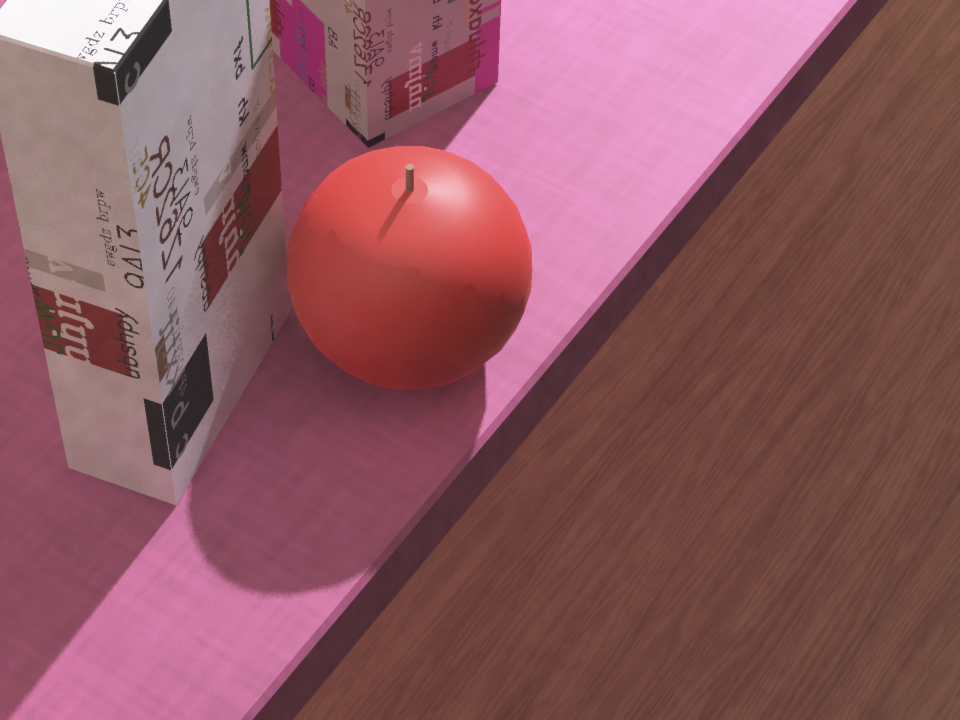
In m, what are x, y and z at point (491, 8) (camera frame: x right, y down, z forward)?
(0.004, -0.123, 0.789)

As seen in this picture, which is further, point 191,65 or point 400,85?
point 400,85

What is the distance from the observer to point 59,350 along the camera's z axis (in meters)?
0.66

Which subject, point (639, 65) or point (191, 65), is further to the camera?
point (639, 65)

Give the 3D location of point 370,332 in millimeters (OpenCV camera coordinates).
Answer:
(-33, -8, 686)

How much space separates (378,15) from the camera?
2.471ft

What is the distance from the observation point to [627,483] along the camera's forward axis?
5.566 feet

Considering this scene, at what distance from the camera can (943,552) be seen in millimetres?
1664

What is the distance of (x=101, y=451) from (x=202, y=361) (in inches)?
1.73

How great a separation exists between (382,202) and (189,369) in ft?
0.26

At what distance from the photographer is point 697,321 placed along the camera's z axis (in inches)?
70.79

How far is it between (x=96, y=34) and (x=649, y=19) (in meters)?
0.33

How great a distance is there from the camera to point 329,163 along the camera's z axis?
79.4cm

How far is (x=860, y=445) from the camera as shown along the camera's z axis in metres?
1.72

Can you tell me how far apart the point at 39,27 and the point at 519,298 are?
19.6cm

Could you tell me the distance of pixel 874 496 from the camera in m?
1.69

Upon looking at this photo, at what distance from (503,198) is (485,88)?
12.4cm

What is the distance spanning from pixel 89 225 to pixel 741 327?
122.9 cm

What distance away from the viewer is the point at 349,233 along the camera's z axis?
26.93 inches

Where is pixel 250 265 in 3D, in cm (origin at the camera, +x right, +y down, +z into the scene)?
(-7.1, -2.9, 69.7)

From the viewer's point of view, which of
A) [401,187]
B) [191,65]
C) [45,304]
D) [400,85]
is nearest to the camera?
[191,65]

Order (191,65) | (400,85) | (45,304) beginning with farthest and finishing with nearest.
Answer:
1. (400,85)
2. (45,304)
3. (191,65)
